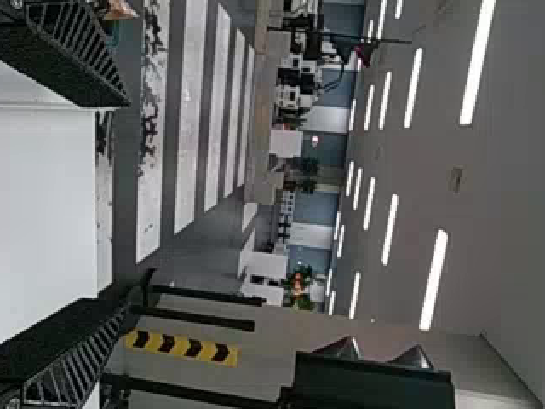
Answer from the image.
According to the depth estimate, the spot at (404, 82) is 685 centimetres from the camera.
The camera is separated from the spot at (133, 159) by 237 centimetres.
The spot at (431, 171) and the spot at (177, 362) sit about 386 centimetres from each other.
